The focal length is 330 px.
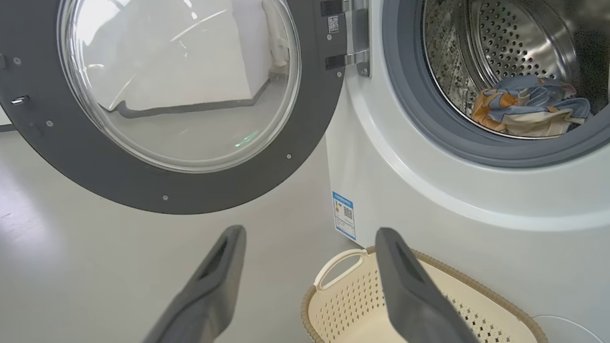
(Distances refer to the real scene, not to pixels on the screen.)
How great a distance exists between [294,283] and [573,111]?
1.812 ft

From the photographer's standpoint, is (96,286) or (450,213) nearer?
(450,213)

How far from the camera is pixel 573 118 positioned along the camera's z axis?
466mm

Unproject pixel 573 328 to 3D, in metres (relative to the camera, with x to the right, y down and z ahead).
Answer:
(0.331, 0.194, 0.394)

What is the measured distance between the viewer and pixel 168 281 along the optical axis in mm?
721

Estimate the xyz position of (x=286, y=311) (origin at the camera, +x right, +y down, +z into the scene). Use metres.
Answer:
(-0.034, 0.264, 0.615)

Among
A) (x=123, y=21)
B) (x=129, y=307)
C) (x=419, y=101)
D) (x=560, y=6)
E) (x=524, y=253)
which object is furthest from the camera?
(x=129, y=307)

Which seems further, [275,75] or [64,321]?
[64,321]

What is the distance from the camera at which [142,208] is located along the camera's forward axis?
0.477 m

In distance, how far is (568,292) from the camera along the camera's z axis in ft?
1.262

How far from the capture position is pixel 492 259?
1.490 feet

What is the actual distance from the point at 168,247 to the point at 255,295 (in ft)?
0.997

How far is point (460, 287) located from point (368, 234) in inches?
8.59

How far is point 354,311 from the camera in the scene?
0.546 metres

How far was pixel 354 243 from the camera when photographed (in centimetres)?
75.7

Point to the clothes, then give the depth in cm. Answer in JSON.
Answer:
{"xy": [527, 105], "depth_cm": 48.2}

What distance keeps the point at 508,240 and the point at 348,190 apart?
0.298 meters

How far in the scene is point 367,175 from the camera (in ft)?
1.948
